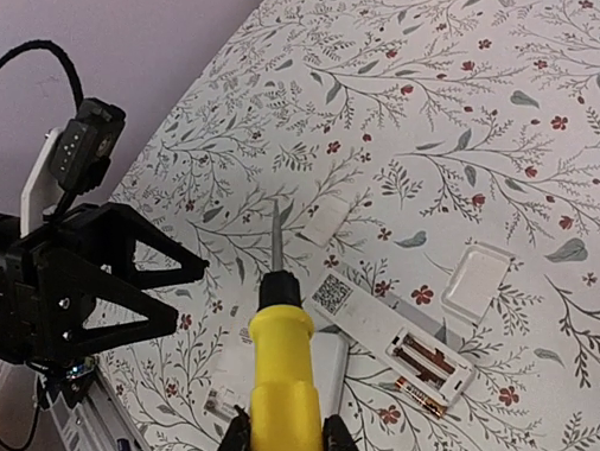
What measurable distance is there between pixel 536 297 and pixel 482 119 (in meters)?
0.18

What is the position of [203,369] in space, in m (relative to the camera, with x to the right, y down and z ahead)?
(-0.096, 0.144, 0.379)

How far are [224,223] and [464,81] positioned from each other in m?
0.31

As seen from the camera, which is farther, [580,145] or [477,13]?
[477,13]

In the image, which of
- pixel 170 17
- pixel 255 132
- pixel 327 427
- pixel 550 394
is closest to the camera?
pixel 327 427

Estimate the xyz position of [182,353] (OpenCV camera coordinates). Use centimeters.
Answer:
(-12.5, 13.6, 40.4)

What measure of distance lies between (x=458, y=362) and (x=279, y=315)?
19.2 centimetres

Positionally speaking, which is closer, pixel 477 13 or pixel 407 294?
pixel 407 294

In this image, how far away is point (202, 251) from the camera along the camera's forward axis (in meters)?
0.46

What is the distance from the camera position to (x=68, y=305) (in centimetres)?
19.5

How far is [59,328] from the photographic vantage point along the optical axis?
19.2 cm

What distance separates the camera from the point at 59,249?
188 millimetres

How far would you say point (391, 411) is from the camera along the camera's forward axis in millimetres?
274

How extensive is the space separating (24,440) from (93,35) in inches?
27.23

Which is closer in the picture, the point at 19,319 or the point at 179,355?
the point at 19,319

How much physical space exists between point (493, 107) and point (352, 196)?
166 mm

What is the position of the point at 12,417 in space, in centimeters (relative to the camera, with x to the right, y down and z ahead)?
(-49.5, 33.5, 52.4)

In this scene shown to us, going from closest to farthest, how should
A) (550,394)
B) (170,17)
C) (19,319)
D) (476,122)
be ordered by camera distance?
(19,319), (550,394), (476,122), (170,17)

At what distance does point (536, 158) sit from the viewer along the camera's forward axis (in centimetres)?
30.4

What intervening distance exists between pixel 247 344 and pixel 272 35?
1.701 feet

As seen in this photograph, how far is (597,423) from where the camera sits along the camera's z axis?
0.19 metres

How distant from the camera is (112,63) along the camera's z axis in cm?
63.1

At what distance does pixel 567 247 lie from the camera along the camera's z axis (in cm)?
26.0
